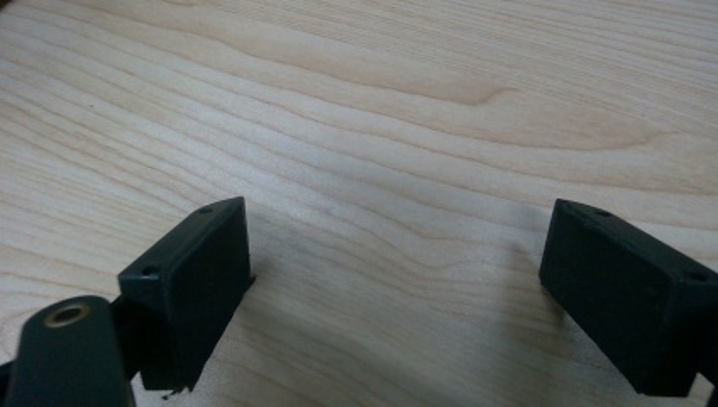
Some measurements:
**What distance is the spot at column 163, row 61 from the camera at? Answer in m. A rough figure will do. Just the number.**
0.14

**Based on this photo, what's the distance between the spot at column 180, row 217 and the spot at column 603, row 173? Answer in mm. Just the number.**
131

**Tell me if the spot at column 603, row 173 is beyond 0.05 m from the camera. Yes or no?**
yes

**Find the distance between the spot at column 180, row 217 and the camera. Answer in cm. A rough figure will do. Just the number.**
11

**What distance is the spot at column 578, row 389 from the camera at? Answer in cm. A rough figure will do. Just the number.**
9

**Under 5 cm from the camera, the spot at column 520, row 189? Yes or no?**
no

